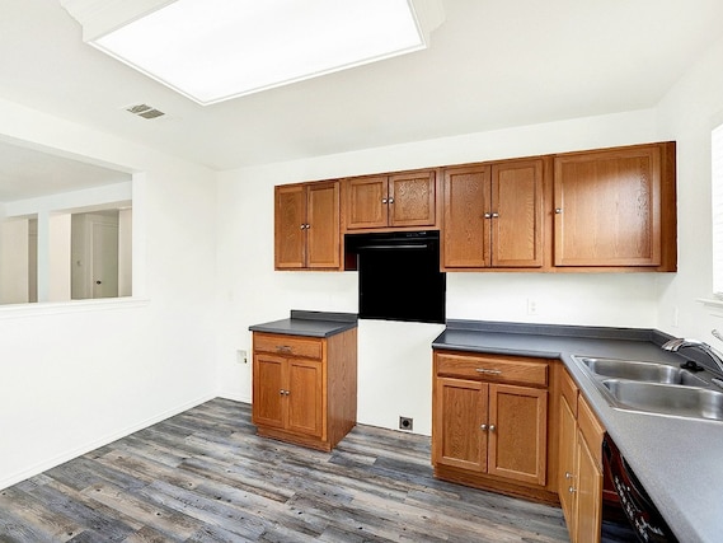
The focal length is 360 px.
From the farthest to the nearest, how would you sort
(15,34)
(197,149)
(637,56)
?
1. (197,149)
2. (637,56)
3. (15,34)

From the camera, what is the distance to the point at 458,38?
1.74 meters

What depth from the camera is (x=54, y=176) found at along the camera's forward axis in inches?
159

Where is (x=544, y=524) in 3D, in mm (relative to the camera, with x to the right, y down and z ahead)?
(1006, 1397, 2062)

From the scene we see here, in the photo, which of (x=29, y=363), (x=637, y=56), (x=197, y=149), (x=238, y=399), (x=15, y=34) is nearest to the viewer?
(x=15, y=34)

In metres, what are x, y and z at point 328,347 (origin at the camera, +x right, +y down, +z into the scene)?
(-0.27, 0.60, 2.85)

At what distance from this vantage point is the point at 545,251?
2.44 metres

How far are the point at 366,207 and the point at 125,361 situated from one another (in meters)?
2.47

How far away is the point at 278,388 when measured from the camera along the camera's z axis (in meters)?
2.97

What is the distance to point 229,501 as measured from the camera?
2202 mm

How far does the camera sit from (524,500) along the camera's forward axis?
89.9 inches

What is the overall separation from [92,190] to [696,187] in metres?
6.02

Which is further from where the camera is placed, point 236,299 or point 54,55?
point 236,299

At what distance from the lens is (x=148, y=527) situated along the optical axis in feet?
6.46

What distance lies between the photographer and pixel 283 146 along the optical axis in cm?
321

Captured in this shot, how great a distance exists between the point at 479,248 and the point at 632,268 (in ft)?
2.88

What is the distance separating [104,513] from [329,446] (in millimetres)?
1474

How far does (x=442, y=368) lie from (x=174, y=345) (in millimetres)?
2648

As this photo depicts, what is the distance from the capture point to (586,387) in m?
1.59

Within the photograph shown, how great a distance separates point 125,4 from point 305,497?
8.72 ft

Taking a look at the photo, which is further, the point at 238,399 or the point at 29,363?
the point at 238,399

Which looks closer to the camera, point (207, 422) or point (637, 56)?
point (637, 56)

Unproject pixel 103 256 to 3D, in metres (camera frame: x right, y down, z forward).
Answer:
(-5.17, -0.31, 7.05)
